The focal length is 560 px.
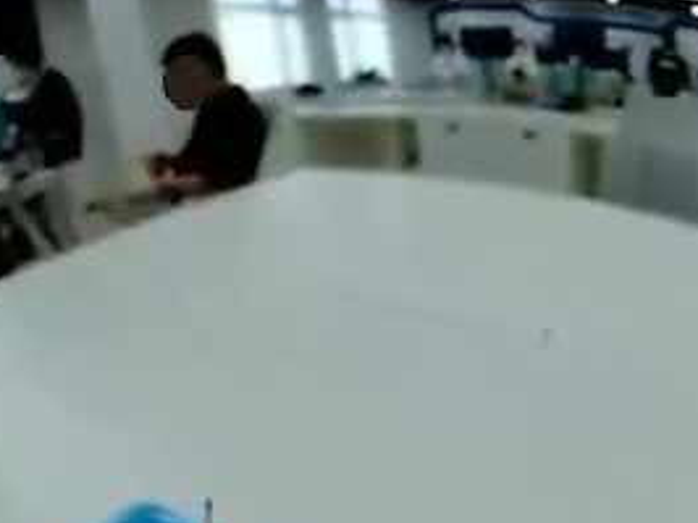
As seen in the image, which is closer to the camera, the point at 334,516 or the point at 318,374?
the point at 334,516

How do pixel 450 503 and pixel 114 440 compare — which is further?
pixel 114 440

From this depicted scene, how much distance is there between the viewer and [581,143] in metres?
2.412

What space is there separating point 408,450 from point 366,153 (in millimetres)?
3453

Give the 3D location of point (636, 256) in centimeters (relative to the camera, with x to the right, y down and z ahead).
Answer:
(36.7, -2.7, 64.4)

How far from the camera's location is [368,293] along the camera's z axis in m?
0.534

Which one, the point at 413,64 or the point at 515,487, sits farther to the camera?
the point at 413,64

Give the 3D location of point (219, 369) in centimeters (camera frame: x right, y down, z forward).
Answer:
(-9.7, 8.1, 40.4)

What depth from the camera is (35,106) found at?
6.847 ft

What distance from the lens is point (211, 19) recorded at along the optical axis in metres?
3.723

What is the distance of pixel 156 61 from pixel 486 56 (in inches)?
116.01

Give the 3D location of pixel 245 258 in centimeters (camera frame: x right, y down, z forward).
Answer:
(-12.2, -0.3, 65.6)

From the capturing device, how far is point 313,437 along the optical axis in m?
0.322

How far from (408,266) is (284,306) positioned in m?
0.157

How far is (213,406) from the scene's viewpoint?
35.5 centimetres

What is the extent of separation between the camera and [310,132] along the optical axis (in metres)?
3.480

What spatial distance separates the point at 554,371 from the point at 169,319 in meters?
0.340

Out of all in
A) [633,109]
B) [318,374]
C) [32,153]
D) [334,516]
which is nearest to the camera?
[334,516]

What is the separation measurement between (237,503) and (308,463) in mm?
48

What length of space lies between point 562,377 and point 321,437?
7.38 inches

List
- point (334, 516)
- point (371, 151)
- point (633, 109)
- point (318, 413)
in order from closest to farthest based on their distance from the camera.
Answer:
point (334, 516), point (318, 413), point (633, 109), point (371, 151)

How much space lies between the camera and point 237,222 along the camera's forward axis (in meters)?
0.822

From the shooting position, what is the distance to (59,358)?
1.425 feet
